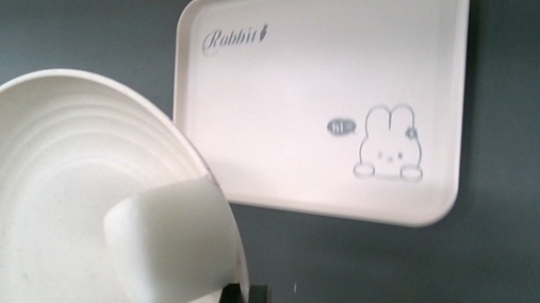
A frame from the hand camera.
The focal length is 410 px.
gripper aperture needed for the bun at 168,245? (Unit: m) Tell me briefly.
The real width of the bun at 168,245 is roughly 0.044 m.
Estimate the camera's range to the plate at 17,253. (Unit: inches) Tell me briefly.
The estimated depth of the plate at 17,253 from the camera is 8.3 in.
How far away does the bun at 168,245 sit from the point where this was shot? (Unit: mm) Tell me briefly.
The bun at 168,245 is at a depth of 138 mm.
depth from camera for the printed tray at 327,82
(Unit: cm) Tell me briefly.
The range from the camera to the printed tray at 327,82 is 38.7 cm.
